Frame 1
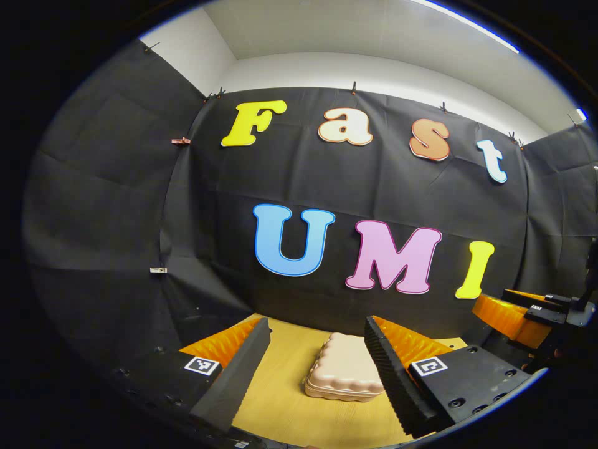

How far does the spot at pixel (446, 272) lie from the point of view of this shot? about 0.659 m
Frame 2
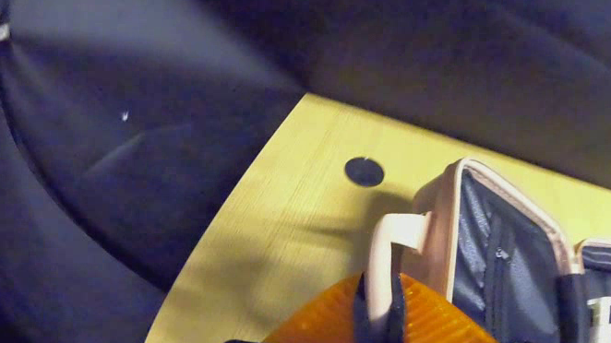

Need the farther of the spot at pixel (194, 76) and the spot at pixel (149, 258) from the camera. the spot at pixel (149, 258)
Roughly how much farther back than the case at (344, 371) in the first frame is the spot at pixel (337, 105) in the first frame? about 0.400 m
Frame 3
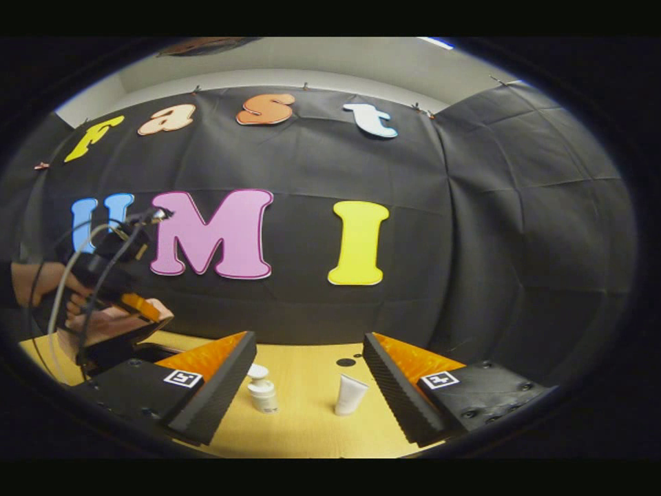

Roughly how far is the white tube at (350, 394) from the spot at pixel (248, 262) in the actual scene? about 0.459 m
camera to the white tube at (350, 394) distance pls about 0.321 m
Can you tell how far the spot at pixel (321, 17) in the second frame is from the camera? about 0.266 m
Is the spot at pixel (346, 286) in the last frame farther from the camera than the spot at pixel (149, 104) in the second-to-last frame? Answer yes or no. yes
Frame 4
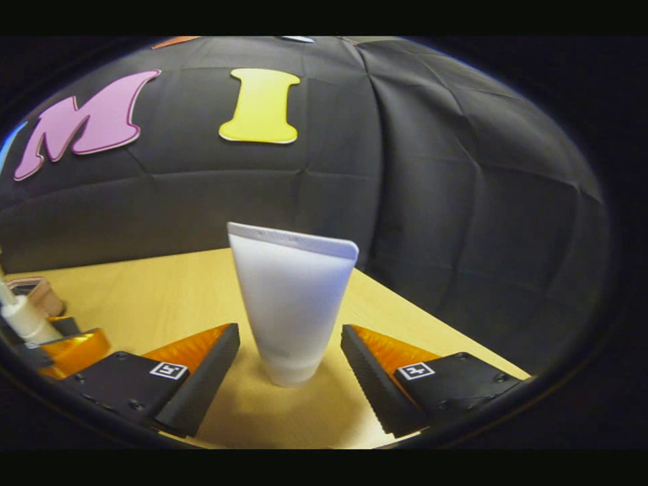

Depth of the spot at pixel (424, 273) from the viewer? about 0.643 m
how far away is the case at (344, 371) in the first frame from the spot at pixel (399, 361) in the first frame about 0.515 m
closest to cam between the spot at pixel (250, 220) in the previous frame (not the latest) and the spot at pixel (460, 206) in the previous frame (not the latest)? the spot at pixel (250, 220) in the previous frame (not the latest)
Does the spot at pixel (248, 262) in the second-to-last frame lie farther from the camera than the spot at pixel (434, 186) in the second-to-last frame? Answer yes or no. no
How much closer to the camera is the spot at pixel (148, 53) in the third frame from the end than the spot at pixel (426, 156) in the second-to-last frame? 0.472 m
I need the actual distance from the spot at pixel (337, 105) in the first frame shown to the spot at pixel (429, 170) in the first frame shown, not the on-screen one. about 0.563 m
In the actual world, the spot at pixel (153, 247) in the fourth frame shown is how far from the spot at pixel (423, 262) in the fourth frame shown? about 0.756 m
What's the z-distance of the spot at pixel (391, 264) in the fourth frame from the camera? about 0.707 m
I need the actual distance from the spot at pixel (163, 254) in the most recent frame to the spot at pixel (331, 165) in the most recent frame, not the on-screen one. about 0.489 m
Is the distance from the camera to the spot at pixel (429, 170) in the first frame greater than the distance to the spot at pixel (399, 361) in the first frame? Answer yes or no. yes
